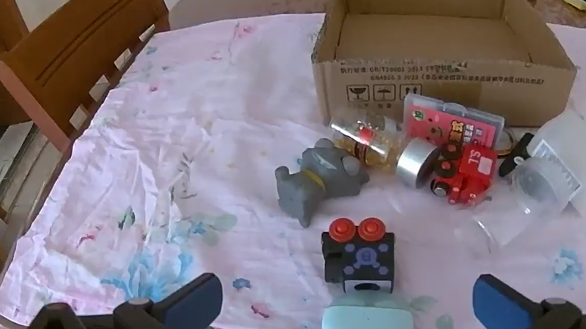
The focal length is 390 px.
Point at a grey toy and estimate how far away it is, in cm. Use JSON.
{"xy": [331, 173], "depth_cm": 30.0}
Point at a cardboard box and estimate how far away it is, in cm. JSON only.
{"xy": [471, 43], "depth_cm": 45.9}
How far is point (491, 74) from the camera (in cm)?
31.9
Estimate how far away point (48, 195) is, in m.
0.344
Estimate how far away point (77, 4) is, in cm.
47.0
